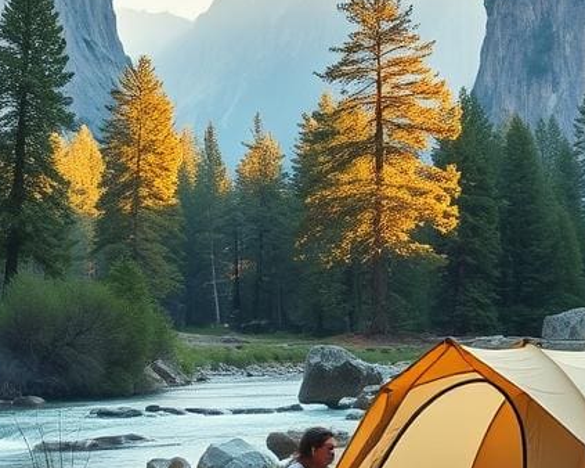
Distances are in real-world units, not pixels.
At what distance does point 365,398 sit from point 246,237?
40386mm

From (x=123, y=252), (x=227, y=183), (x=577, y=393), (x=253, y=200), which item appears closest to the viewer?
(x=577, y=393)

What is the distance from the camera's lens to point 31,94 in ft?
113

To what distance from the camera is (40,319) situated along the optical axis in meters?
30.0

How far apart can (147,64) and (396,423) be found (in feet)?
131

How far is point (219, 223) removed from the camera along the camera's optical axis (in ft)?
214

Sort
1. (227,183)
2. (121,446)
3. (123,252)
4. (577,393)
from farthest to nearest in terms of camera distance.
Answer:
(227,183), (123,252), (121,446), (577,393)

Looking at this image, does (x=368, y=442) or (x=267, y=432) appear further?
(x=267, y=432)

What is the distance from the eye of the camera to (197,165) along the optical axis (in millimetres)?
78507

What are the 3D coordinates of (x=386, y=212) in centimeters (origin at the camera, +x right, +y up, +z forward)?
(321, 73, 3679)

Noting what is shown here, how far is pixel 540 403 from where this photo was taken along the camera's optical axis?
7.37 metres

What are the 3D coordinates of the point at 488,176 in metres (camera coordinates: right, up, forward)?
(8.98, 2.62, 49.25)

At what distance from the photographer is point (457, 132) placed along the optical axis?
3666cm

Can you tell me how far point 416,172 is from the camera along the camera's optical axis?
124ft

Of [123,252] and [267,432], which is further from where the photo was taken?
[123,252]

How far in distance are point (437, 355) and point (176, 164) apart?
39438 millimetres

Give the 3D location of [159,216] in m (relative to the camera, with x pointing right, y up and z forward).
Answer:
(-5.78, 0.75, 46.81)

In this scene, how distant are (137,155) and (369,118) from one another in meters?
12.7

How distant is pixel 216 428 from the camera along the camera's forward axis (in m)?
22.4

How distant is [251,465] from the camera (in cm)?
1443

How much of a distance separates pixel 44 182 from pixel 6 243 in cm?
232

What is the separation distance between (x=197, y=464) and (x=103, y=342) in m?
15.7

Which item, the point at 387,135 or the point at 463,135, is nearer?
the point at 387,135
